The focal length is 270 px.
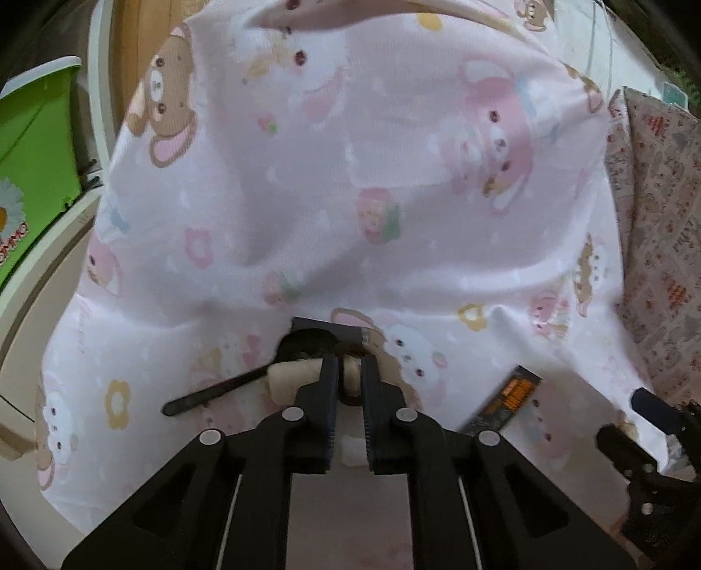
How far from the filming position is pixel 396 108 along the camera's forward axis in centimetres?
10.6

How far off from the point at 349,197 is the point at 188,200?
95 millimetres

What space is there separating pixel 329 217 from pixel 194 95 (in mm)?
108

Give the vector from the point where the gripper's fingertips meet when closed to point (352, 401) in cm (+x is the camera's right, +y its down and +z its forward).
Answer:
(0.2, 2.4, 0.7)

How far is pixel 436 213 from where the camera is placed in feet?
0.456

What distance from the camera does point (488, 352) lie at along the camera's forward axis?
17.6cm

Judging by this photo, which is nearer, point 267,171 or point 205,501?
point 205,501

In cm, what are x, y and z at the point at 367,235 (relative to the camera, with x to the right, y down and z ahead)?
(1.0, -3.2, 14.8)

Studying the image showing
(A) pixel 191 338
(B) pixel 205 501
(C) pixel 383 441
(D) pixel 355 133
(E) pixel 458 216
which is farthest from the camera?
(A) pixel 191 338

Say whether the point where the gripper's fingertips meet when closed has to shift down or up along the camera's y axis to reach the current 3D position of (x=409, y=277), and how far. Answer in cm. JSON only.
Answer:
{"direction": "up", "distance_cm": 4.4}

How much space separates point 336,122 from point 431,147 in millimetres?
48

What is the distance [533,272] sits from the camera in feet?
0.557

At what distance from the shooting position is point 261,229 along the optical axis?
0.150 meters

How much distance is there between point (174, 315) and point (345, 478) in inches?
5.87

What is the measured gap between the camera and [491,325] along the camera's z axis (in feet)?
0.633

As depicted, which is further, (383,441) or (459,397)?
(459,397)

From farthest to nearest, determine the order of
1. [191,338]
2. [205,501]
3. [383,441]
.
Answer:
[191,338], [383,441], [205,501]

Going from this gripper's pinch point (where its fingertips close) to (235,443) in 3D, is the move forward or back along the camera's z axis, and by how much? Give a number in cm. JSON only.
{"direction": "back", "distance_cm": 6.4}

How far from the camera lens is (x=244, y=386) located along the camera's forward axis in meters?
0.145

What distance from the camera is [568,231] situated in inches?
5.92

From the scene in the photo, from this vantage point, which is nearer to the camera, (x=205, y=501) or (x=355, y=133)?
(x=205, y=501)

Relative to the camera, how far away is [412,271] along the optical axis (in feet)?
0.554

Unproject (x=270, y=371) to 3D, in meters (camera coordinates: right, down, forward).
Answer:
(-0.042, 0.042, 0.135)

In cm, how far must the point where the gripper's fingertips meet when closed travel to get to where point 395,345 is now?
5.5

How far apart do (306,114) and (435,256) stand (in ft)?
0.363

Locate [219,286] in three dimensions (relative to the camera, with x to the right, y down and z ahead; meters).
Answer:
(-0.087, -0.004, 0.167)

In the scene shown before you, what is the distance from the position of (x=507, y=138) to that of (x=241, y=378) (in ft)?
0.658
